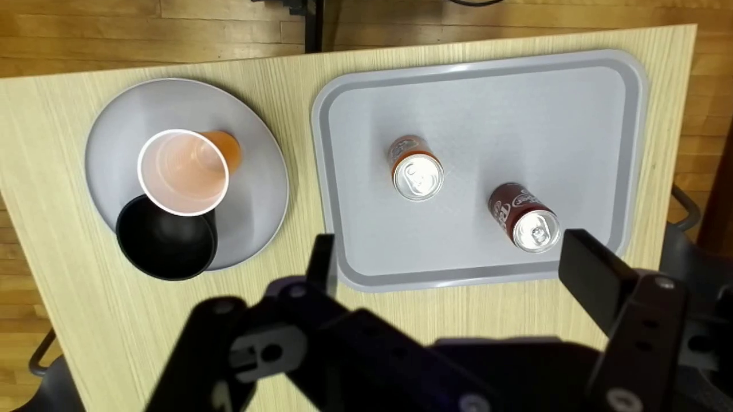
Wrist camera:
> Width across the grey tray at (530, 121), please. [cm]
Approx. 41.6 centimetres
